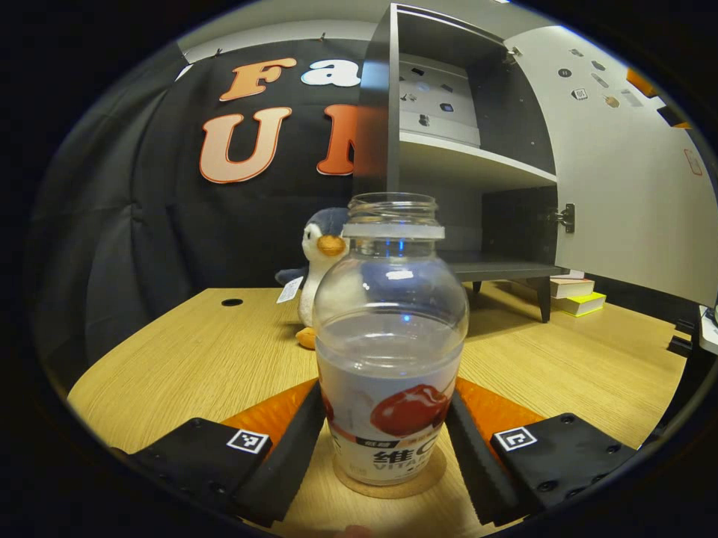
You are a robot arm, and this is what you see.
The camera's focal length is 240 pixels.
Q1. depth of pixel column 186, row 350
(Unit: meters)
A1. 0.286 m

Q2. Please verify whether the lens is less than 0.04 m from the bottle at column 390, row 336.
A2. no

Q3. How far does the table at column 202, row 366 lie from the point of view of this shot, in meters?
A3. 0.256 m

Q4. Now determine: pixel column 565, row 166 or pixel column 239, row 161, which is farther from the camera?
A4. pixel column 239, row 161

